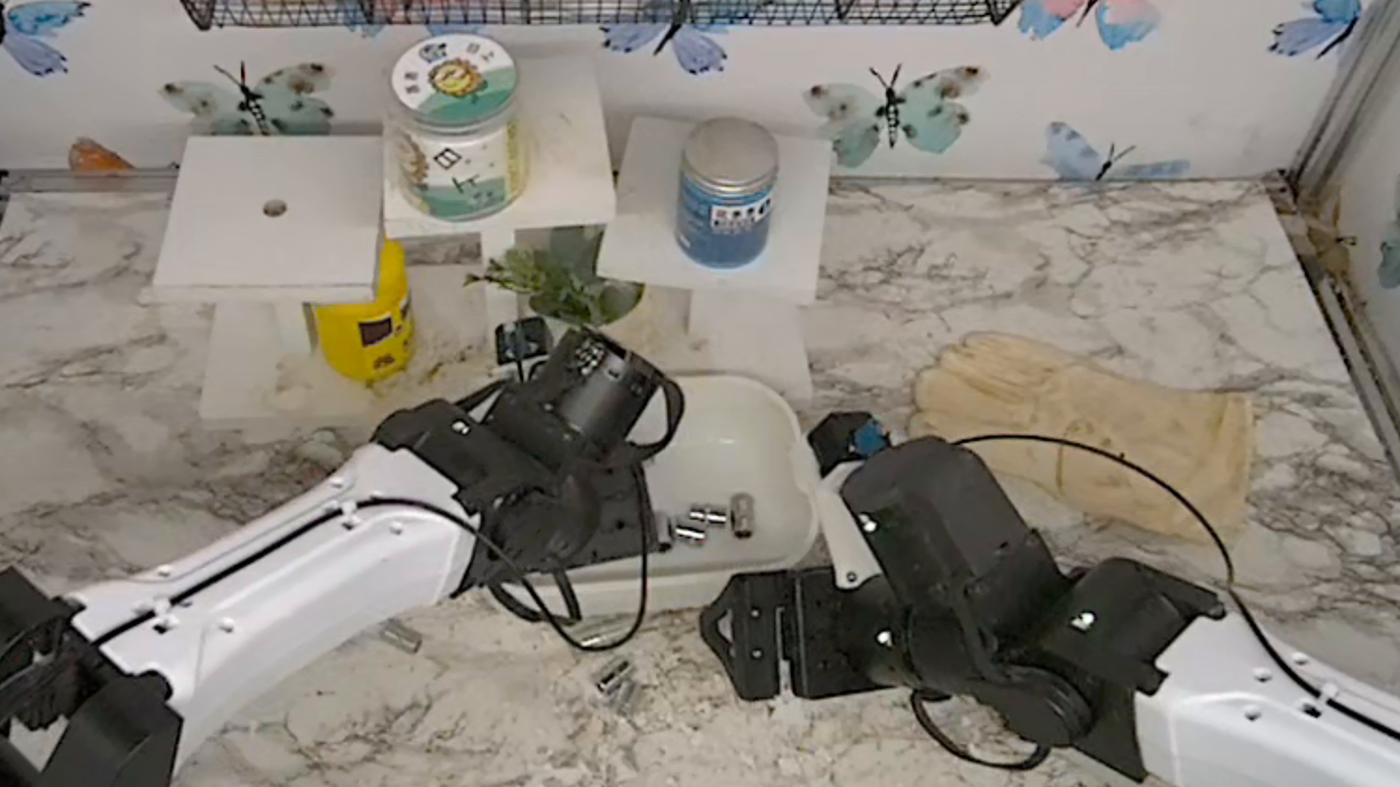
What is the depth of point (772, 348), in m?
1.101
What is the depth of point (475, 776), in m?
0.904
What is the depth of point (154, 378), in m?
1.104
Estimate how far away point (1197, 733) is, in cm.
55.0
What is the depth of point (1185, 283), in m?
1.172
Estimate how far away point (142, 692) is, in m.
0.469
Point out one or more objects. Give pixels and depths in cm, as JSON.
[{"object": "blue can", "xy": [724, 178], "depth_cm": 90.6}, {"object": "green lidded white jar", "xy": [455, 96], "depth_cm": 84.1}, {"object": "white tiered display stand", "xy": [255, 234], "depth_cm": 99.2}]
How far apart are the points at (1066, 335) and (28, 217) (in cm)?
87.7
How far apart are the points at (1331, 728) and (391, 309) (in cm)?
67.3
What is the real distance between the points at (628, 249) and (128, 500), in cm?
41.3
